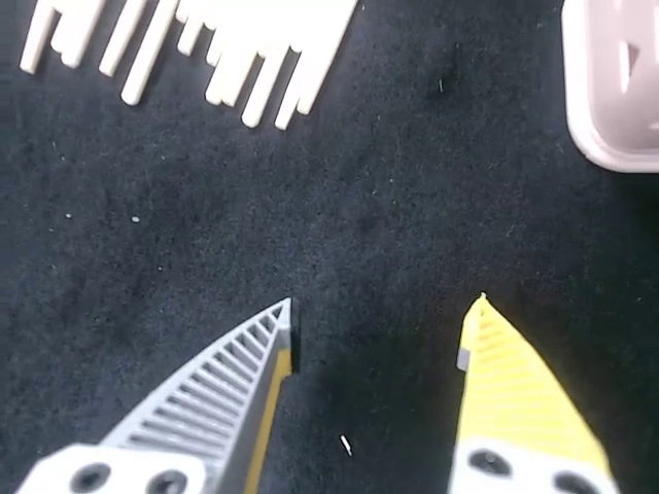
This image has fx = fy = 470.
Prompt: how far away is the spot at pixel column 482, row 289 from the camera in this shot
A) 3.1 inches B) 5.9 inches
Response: B) 5.9 inches

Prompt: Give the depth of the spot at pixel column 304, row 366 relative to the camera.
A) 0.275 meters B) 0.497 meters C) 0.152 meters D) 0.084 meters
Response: C) 0.152 meters

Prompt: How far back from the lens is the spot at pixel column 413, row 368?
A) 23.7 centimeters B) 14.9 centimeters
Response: B) 14.9 centimeters

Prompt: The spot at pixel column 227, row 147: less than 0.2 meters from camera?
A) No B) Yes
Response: B) Yes

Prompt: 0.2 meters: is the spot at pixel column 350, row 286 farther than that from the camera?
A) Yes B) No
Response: B) No

